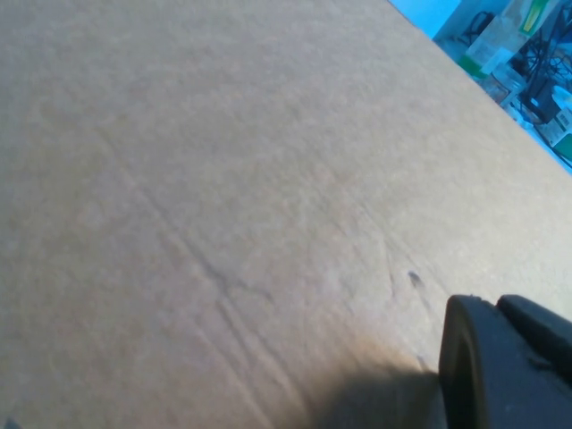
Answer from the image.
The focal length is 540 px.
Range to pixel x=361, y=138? 18.6 cm
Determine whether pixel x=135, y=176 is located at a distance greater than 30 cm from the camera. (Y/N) N
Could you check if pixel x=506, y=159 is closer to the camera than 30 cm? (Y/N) Y
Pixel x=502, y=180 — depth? 21.9 cm
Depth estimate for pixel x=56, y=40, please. 14.7 cm
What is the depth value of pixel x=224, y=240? 13.0 cm
